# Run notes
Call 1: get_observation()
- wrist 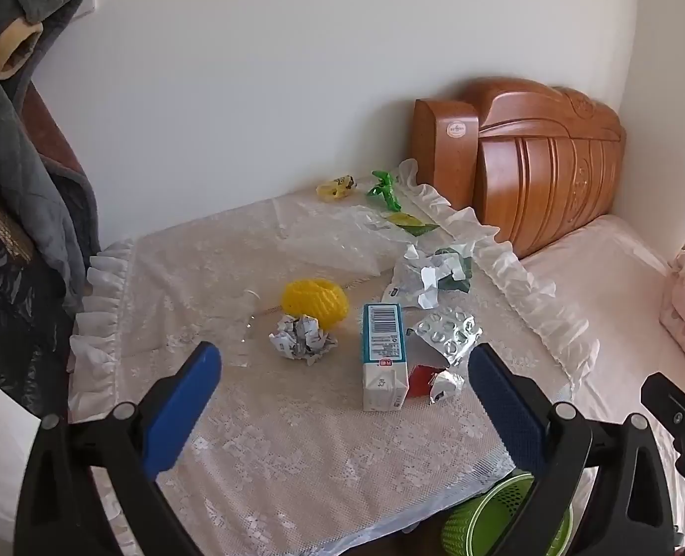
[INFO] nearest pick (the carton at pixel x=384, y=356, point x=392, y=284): The carton at pixel x=384, y=356.
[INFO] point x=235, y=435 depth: 0.288 meters.
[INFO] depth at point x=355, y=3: 0.405 meters.
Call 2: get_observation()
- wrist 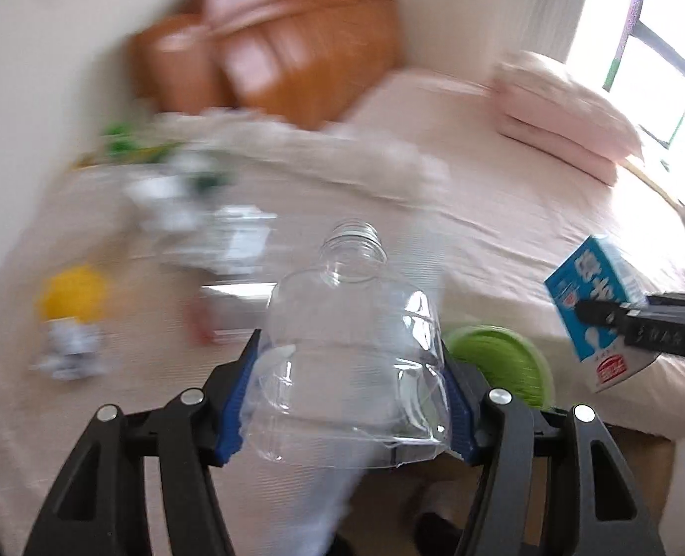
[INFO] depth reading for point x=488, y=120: 1.079 meters.
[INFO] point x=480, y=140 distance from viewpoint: 0.979 meters.
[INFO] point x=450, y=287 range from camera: 0.625 meters.
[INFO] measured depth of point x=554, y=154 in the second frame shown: 0.960 meters.
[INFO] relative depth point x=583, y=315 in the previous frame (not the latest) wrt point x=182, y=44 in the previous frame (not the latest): 0.413 meters.
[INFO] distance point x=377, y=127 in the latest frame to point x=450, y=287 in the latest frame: 0.643 meters.
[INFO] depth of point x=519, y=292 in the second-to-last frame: 0.422 meters.
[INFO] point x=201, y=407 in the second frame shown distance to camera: 0.069 meters.
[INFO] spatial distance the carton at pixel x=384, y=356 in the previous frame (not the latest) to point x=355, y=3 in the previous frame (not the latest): 0.609 meters.
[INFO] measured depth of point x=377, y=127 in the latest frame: 0.960 meters.
